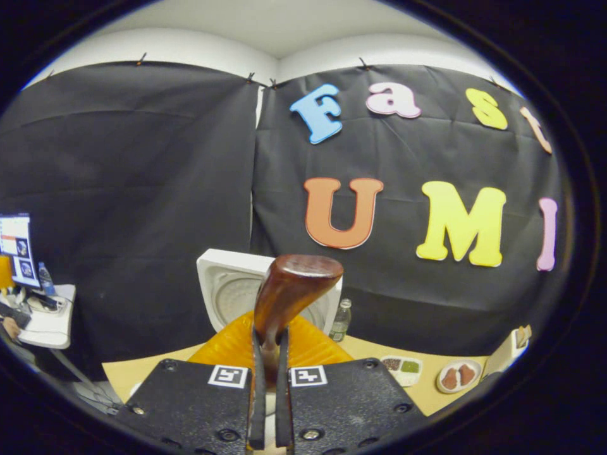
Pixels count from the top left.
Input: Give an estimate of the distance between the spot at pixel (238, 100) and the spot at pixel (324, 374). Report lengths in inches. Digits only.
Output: 46.7
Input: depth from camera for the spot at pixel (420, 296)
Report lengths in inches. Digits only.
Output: 22.7
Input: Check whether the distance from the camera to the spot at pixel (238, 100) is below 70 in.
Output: Yes
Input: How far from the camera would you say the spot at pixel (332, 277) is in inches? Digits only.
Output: 3.1
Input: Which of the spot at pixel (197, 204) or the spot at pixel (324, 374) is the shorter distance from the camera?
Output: spot at pixel (324, 374)
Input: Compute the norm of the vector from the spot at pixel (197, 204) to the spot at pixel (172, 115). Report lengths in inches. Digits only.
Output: 20.1
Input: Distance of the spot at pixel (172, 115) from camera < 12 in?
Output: No
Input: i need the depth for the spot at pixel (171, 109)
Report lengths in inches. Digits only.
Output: 24.5
